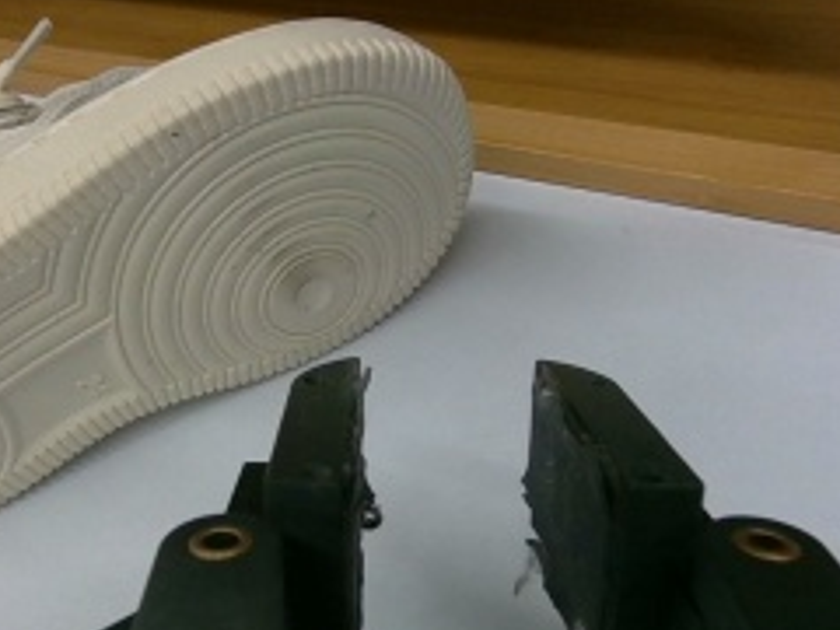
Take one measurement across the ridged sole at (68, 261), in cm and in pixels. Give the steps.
True size: about 5.9 cm
Edge pixels: (14, 153), (143, 410)
Apparent size = sqrt((143 - 14)^2 + (410 - 153)^2) = 288 px
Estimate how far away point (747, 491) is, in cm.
15.0
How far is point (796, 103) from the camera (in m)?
0.220
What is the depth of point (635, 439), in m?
0.080
